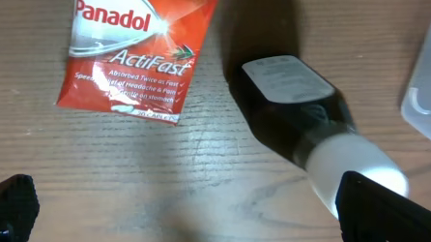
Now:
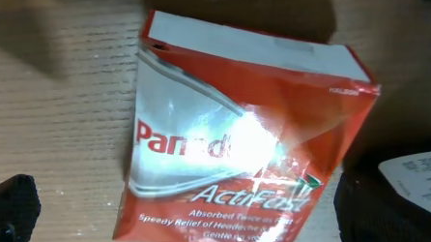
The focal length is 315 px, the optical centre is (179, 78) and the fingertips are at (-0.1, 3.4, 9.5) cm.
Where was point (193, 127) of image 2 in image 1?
[110, 2]
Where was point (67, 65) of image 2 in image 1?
out of view
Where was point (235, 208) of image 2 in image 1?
[139, 70]
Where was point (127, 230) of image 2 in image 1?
[66, 90]
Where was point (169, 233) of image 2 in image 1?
[95, 90]
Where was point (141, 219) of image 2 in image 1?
[76, 76]
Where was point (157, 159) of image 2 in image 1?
[87, 25]
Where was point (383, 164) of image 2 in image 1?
[245, 64]
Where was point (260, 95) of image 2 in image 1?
out of view
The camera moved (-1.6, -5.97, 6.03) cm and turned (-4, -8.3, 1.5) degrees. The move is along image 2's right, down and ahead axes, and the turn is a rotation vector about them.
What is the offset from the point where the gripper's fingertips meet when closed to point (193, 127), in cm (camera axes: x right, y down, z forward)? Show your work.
Match in image 1: (110, 2)
Lens distortion: small
Without the rotation = (110, 2) rotated by (4, 8.3, -1.5) degrees = (154, -19)
Shift in y = -19 − 127 = -146 px
Pixels from centre = -19 − 78 = -97 px
Depth = (focal length × move down − pixels from centre × move ahead) / shift = (315 × (-5.97) − (-97) × 6.03) / (-146) = (-1880.55 − (-584.91)) / (-146) = -1295.64 / (-146) = 8.9 cm
Right of the camera = (x − centre x) × depth / focal length = (193 − 179) × 8.9 / 315 = 0.4 cm
Down from the camera = (y − centre y) × depth / focal length = (127 − 78) × 8.9 / 315 = 1.4 cm
Offset = (right, down, depth) − fingertips = (0.4, 1.4, 8.9) − (-0.1, 3.4, 9.5) = (0.5, -2.0, -0.6) cm
Between the fingers? no
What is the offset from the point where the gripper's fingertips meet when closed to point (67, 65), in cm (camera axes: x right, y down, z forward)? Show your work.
Match in image 1: out of view, so can't triangulate
Depth ≈ 12.1 cm
Right of the camera = (x − centre x) × depth / focal length = (67 − 179) × 12.1 / 315 = -4.3 cm
Down from the camera = (y − centre y) × depth / focal length = (65 − 78) × 12.1 / 315 = -0.5 cm
Offset = (right, down, depth) − fingertips = (-4.3, -0.5, 12.1) − (-0.1, 3.4, 9.5) = (-4.2, -3.9, 2.6) cm
Between the fingers? no
